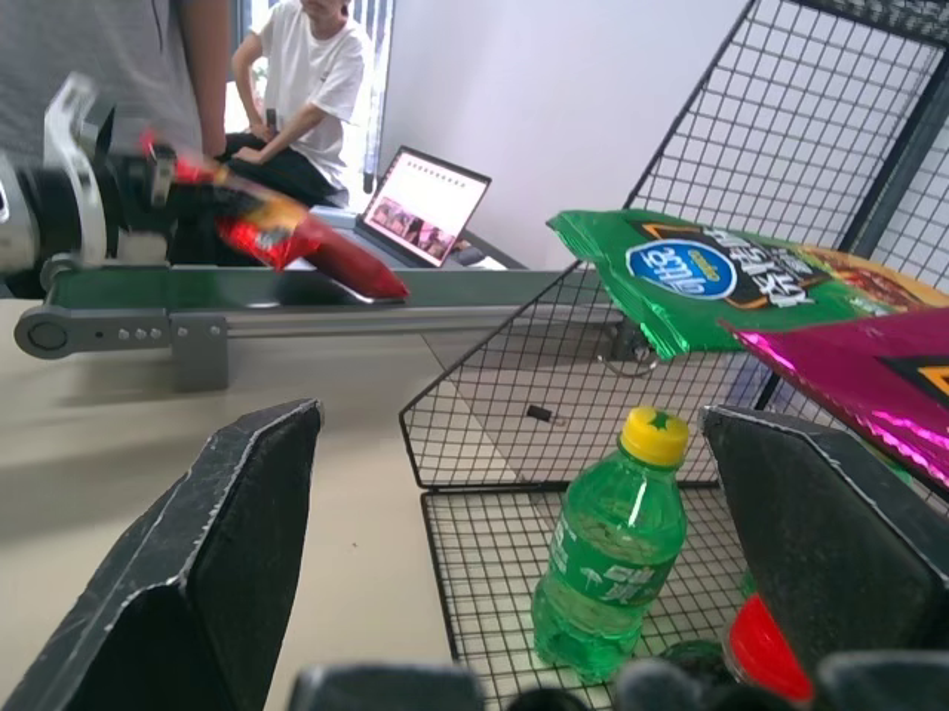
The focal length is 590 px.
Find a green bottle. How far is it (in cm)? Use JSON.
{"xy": [617, 539], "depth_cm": 27.6}
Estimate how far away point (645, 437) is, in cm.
27.0
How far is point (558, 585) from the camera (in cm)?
30.6
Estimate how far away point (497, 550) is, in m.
0.38
